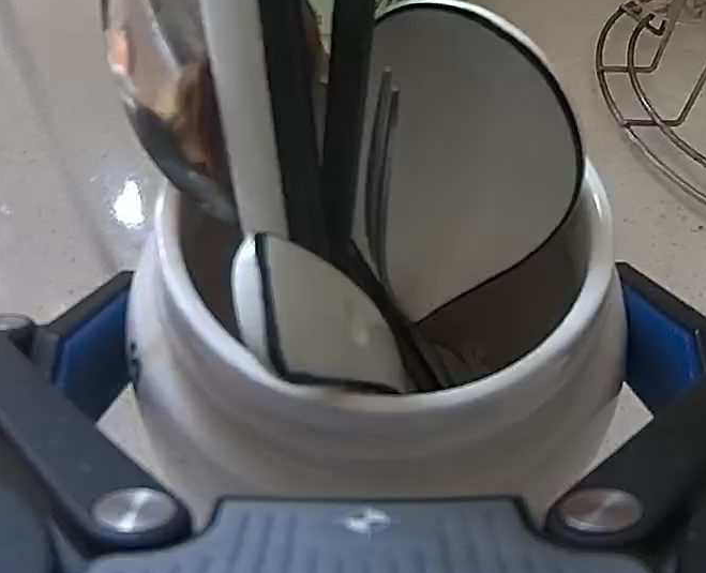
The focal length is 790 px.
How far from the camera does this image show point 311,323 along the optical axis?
0.088m

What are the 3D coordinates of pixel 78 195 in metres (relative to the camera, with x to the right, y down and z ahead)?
(-0.101, -0.030, 0.279)

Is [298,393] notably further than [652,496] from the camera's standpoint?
Yes

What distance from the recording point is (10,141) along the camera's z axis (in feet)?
0.957

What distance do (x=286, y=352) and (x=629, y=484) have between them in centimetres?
3.9

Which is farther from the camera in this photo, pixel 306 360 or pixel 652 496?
pixel 306 360

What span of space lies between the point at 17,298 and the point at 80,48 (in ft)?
0.437

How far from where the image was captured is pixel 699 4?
34.7cm

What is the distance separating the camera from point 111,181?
11.08 inches

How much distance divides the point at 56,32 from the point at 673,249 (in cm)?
27.9

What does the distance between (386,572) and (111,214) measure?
237 mm

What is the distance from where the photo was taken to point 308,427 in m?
0.090

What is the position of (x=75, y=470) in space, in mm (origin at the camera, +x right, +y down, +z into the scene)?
(-25, 18, 68)

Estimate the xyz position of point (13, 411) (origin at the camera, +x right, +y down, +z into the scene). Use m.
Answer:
(-0.034, 0.014, 0.075)

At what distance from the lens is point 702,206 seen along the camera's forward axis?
279 mm

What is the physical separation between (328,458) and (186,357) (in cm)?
2.1

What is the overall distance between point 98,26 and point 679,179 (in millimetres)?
261

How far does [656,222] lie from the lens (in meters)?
0.274

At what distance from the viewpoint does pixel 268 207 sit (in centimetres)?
8.4

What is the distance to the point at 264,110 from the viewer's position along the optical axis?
0.255 ft
